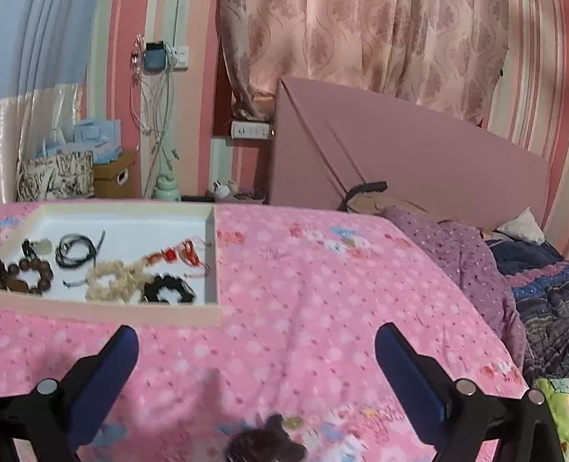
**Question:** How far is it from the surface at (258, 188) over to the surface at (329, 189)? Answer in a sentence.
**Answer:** The segment joining the surface at (258, 188) and the surface at (329, 189) has a length of 298 mm.

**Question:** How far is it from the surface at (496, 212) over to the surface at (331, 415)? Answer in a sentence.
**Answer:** The segment joining the surface at (496, 212) and the surface at (331, 415) has a length of 1686 mm.

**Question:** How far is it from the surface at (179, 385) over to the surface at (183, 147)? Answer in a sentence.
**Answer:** The segment joining the surface at (179, 385) and the surface at (183, 147) has a length of 1028 mm.

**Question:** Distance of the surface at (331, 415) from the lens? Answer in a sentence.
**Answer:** In this image, the depth of the surface at (331, 415) is roughly 218 mm.

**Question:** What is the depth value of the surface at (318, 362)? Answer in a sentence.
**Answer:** From where the picture was taken, the surface at (318, 362) is about 268 mm away.

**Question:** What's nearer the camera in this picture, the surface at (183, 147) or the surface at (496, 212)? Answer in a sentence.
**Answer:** Of the two, the surface at (183, 147) and the surface at (496, 212), the one nearest the camera is the surface at (183, 147).

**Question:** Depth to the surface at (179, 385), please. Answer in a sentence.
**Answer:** The distance from the camera to the surface at (179, 385) is 222 mm.

